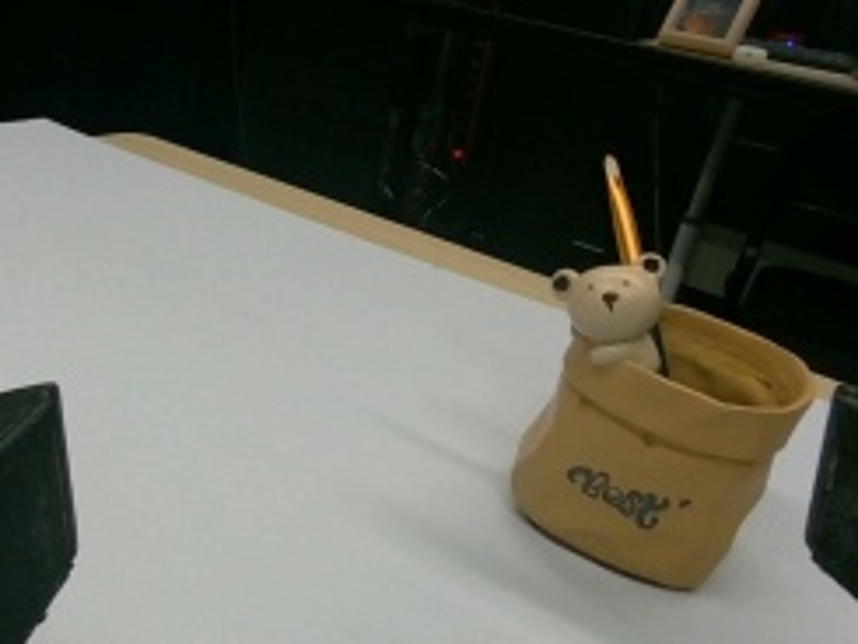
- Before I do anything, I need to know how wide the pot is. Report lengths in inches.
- Approximately 3 inches.
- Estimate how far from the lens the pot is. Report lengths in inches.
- Somewhere near 9 inches.
